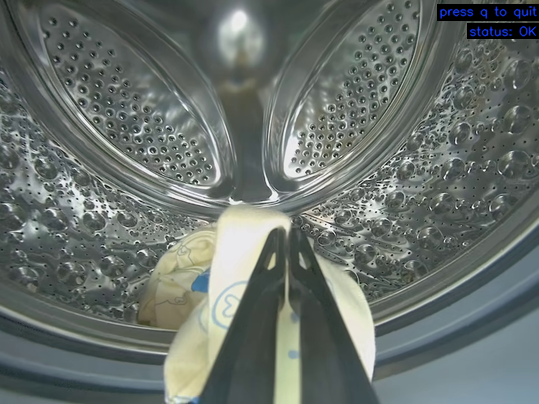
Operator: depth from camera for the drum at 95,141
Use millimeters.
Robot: 384 millimeters.
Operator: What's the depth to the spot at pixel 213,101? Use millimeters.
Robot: 354 millimeters.
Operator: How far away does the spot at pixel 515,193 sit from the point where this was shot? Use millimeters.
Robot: 230 millimeters.
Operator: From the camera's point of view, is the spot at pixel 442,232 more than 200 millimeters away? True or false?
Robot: True.
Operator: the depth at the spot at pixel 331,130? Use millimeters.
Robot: 414 millimeters.
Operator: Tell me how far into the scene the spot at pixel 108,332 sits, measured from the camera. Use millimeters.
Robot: 180 millimeters.
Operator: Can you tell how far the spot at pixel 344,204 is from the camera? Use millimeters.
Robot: 414 millimeters.
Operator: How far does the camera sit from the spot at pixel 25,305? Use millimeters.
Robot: 155 millimeters.
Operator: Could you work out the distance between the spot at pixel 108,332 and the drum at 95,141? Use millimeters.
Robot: 296 millimeters.
